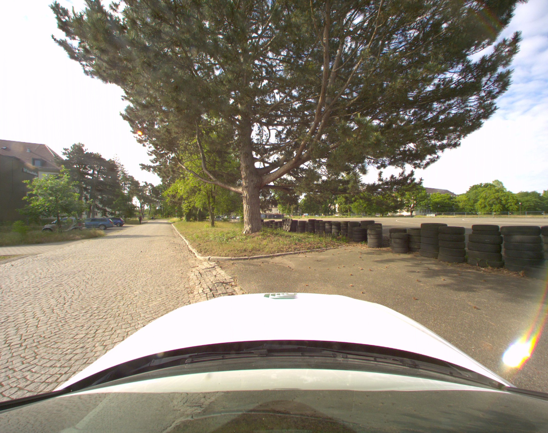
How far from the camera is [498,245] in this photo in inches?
223

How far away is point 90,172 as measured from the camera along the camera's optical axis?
5098 cm

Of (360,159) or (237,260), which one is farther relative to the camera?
(237,260)

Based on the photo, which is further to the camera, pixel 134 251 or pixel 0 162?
pixel 0 162

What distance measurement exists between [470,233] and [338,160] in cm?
490

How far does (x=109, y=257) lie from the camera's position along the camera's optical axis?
7.87 m

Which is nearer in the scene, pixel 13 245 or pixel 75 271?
pixel 75 271

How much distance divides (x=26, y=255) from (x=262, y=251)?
9928 millimetres

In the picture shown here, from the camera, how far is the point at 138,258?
25.1 ft

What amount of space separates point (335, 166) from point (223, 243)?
21.5ft

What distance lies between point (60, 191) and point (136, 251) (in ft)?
44.5

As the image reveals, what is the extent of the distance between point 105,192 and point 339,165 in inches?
2388

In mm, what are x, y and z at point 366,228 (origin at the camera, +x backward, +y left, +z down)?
(-11015, -4771, 703)

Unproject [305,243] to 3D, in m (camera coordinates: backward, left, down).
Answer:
(-9.08, -1.24, 1.22)

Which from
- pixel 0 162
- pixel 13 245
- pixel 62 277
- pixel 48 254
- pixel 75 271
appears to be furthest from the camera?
pixel 0 162

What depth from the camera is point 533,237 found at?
5039mm

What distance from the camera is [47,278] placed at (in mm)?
5132

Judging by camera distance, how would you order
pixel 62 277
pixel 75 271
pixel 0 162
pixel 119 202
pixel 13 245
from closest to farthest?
1. pixel 62 277
2. pixel 75 271
3. pixel 13 245
4. pixel 0 162
5. pixel 119 202

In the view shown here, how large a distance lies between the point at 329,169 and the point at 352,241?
6404 millimetres

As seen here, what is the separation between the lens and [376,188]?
1098 cm

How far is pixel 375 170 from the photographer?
37.3ft

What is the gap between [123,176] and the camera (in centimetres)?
7722

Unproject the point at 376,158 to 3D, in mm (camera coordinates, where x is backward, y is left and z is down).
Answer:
(-5598, -2692, -1524)
